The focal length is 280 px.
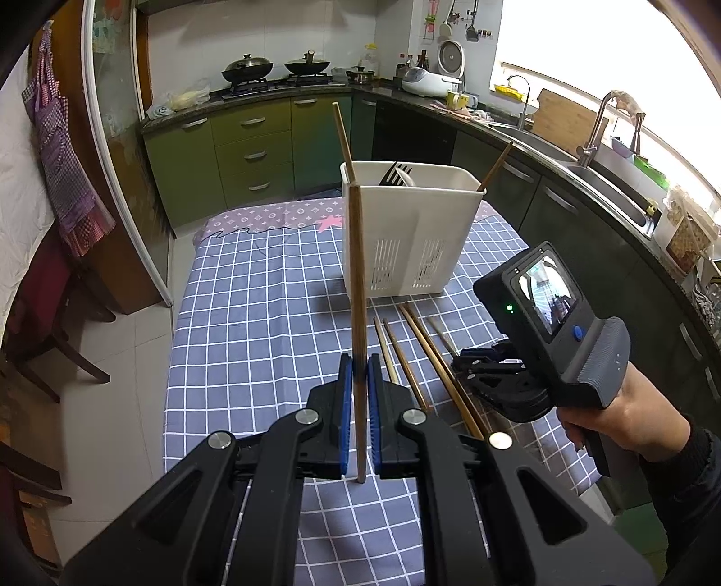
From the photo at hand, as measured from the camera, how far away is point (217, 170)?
1.40m

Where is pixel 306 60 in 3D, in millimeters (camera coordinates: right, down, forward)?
(-317, -1442, 1224)

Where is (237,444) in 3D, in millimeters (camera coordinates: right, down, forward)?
(-36, 44, 68)

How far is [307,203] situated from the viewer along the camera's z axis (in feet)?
1.65

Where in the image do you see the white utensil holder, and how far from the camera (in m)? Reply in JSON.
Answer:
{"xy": [408, 230], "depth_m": 0.274}

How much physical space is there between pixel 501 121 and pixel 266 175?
142.6cm

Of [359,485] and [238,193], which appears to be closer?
[359,485]

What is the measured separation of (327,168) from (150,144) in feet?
3.93

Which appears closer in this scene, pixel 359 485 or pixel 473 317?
pixel 359 485

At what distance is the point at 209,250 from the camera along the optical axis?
40.5cm

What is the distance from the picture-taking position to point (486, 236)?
0.47 meters

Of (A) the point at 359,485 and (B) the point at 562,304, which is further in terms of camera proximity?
(A) the point at 359,485

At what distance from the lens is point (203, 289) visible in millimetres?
350

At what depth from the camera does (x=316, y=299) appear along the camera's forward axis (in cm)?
34.9

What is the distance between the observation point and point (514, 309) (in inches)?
6.11

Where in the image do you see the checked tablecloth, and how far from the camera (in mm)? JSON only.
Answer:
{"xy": [253, 325], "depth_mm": 318}

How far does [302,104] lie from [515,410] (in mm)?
1753

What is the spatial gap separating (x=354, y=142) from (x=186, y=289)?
5.426 feet

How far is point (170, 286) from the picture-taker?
127.2 cm
